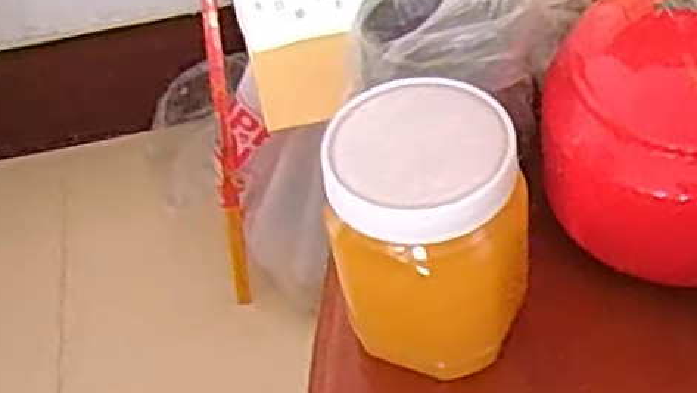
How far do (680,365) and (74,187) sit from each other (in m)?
0.778

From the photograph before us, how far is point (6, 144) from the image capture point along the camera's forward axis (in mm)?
1176

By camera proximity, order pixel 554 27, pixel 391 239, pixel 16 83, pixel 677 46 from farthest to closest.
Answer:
pixel 16 83
pixel 554 27
pixel 677 46
pixel 391 239

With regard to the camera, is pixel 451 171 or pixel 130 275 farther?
pixel 130 275

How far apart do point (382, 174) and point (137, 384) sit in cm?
67.0

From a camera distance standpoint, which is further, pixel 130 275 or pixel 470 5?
pixel 130 275

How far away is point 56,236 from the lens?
1.033 meters

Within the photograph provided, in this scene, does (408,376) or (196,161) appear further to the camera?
(196,161)

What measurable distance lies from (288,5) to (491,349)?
0.197 m

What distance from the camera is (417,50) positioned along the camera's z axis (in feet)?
1.330

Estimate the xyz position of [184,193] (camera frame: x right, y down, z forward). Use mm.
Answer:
(-160, -3, 994)

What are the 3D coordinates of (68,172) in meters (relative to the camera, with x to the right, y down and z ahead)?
(-0.291, -0.024, 1.067)

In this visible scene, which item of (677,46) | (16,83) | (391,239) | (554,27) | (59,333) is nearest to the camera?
(391,239)

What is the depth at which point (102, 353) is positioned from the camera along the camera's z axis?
0.980m

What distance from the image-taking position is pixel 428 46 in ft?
1.329

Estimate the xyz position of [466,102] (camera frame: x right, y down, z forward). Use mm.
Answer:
(44, -35, 372)

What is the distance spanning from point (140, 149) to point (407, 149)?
30.75 inches

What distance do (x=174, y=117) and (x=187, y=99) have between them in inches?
0.97

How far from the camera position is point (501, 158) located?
0.360 meters

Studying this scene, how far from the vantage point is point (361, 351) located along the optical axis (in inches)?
16.63

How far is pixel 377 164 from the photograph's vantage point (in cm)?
35.9

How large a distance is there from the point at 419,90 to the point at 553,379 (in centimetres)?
13.6

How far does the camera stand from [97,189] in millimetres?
1062
